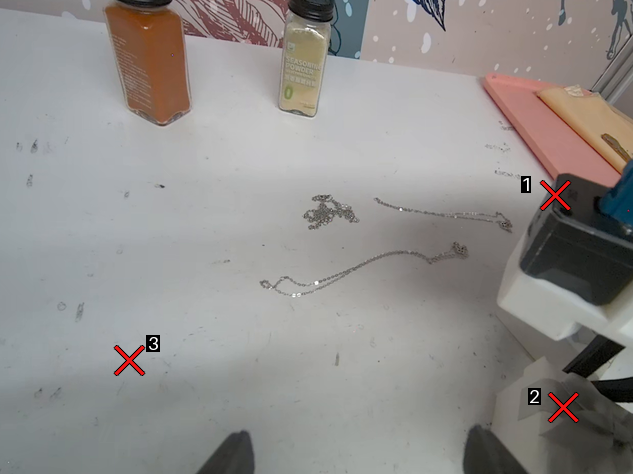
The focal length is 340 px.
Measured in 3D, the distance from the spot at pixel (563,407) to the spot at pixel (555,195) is 0.128 meters.
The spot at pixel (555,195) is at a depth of 0.104 meters.
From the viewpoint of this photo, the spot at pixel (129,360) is 0.211 meters away.
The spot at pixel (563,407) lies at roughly 0.166 meters from the camera.
